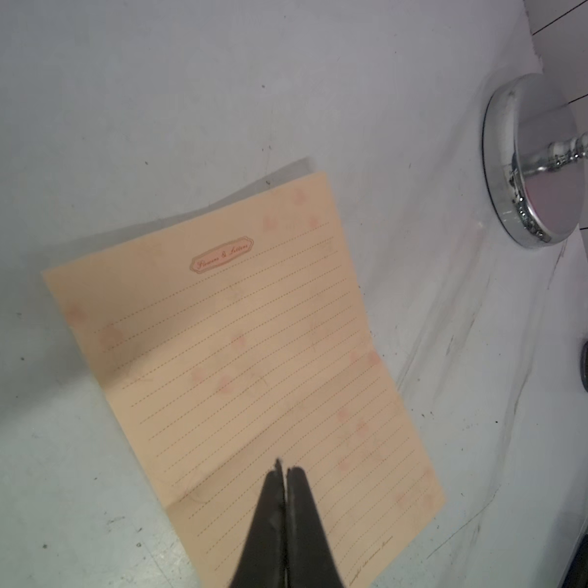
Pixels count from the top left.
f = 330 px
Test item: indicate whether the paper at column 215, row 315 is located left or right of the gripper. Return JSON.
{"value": "left"}
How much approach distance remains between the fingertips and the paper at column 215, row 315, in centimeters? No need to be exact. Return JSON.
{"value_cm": 8}
